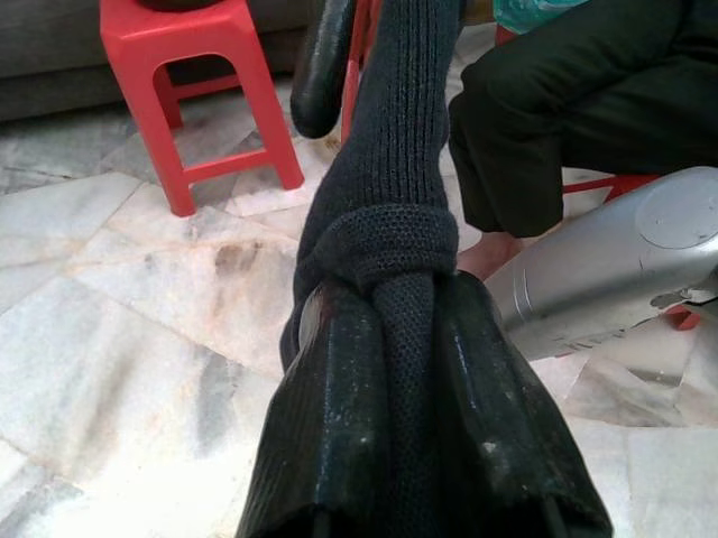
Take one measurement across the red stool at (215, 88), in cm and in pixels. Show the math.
Physical size ≈ 29.7 cm
Edge pixels: (132, 115), (268, 71)
Size in the image = √((268 − 132)² + (115 − 71)²) = 143 px
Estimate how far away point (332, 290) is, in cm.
8.0
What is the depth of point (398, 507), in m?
0.062
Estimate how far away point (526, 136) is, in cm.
57.2
